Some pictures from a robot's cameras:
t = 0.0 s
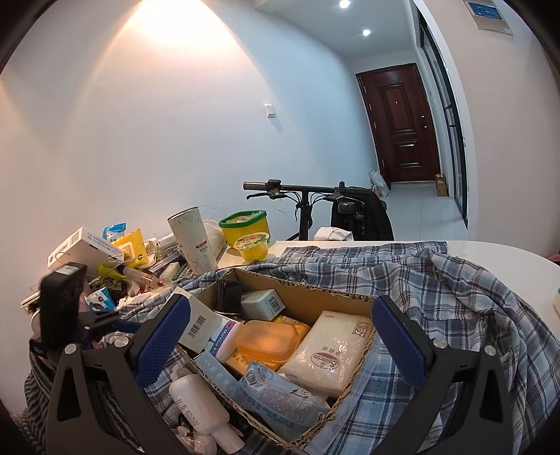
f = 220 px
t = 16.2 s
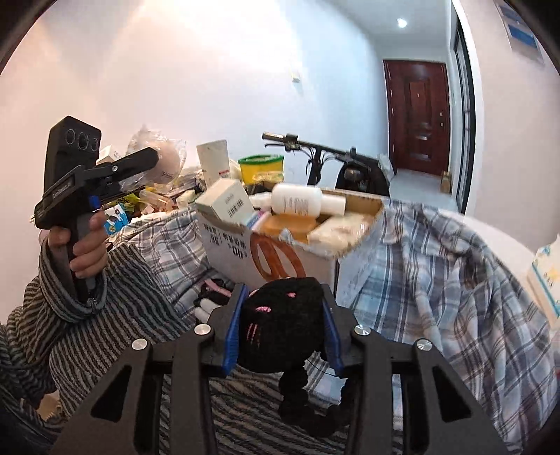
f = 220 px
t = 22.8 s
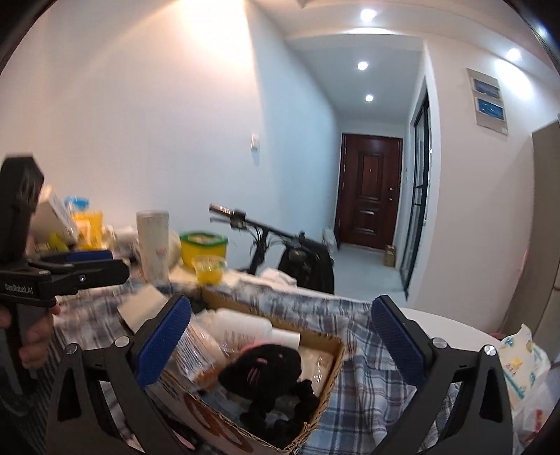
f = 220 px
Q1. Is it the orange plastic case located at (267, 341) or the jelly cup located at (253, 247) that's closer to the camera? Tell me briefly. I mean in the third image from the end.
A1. The orange plastic case, by the look of it.

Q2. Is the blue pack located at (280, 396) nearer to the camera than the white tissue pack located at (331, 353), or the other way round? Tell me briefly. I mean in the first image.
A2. Looks like the blue pack.

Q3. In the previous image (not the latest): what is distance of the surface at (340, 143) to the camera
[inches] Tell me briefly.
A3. Roughly 74.5 inches from the viewpoint.

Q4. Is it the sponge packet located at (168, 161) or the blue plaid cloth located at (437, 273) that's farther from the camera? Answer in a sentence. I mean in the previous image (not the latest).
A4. It's the blue plaid cloth.

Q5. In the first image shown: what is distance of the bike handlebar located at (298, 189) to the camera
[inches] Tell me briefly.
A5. 31.4 inches or so.

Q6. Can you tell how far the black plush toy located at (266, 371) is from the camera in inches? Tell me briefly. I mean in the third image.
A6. Roughly 5.1 inches from the viewpoint.

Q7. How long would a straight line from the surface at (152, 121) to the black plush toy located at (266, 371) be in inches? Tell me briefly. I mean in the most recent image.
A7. About 37.6 inches.

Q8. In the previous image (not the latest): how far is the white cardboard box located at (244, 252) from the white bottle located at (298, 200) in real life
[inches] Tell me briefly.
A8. ~3.4 inches

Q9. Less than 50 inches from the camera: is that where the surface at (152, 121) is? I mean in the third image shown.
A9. yes

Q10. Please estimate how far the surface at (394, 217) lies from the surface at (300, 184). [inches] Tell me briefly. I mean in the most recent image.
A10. Close to 92.0 inches.

